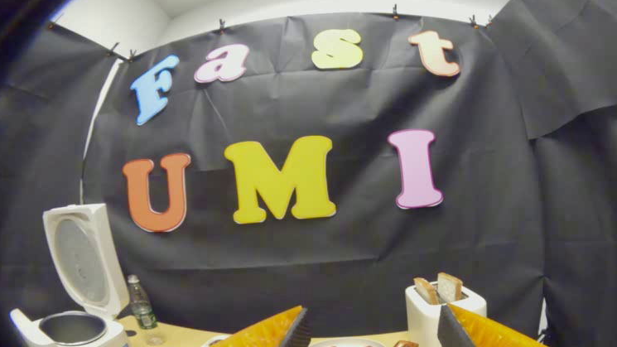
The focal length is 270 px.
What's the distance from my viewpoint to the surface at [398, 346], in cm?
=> Around 25.8 centimetres.
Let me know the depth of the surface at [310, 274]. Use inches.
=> Around 32.2 inches.
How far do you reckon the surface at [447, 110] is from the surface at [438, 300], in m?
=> Around 0.739 metres.
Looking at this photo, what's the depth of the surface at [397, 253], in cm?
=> Around 79.8 centimetres.
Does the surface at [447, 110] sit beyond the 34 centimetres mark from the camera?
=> Yes.
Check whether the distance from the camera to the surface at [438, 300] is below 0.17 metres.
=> No.
